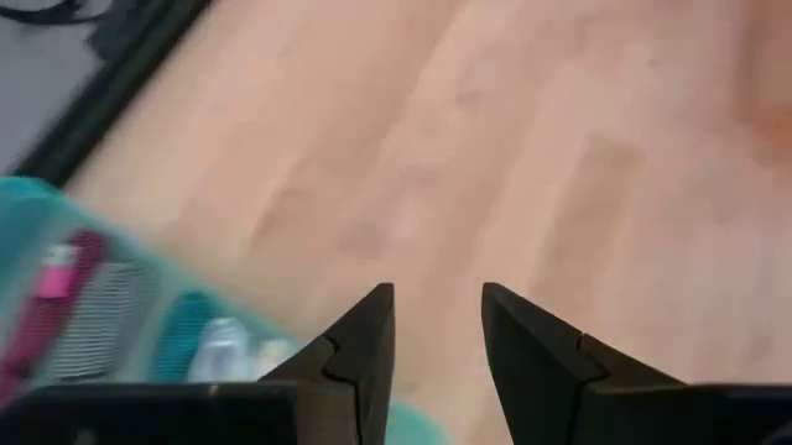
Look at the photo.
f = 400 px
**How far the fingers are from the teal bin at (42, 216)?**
around 0.252 m

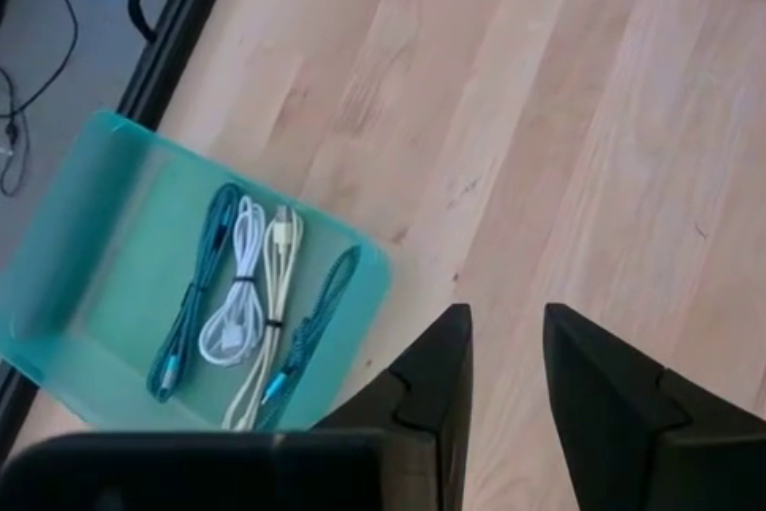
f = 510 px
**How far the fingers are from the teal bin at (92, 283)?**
around 0.450 m

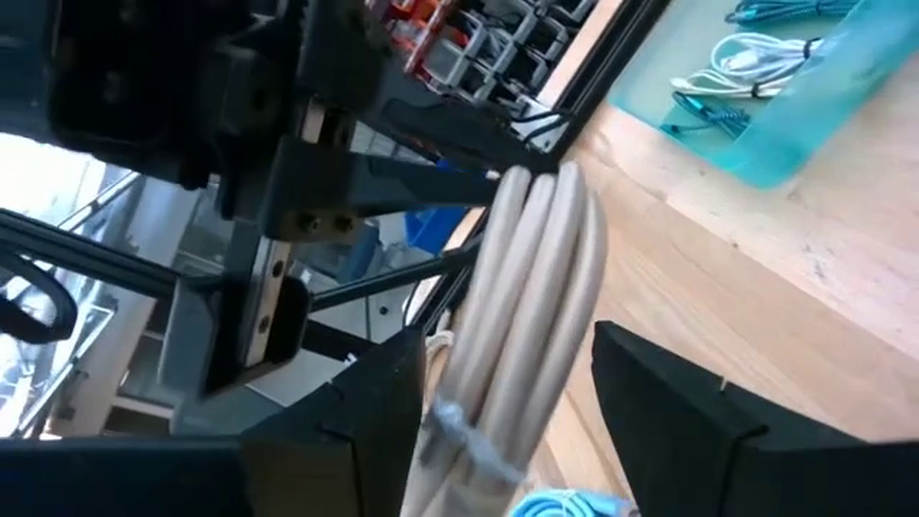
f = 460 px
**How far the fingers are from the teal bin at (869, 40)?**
around 0.331 m

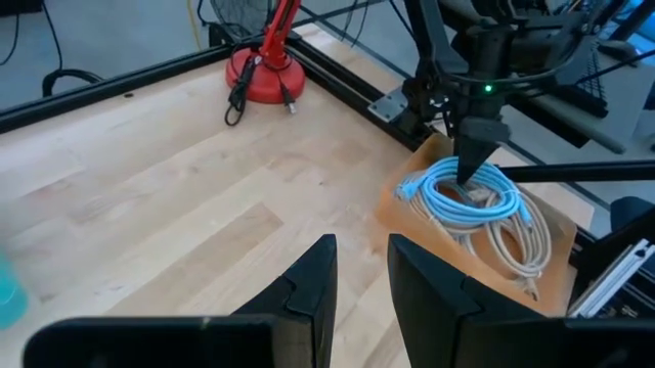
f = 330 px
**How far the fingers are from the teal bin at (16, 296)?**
around 0.384 m

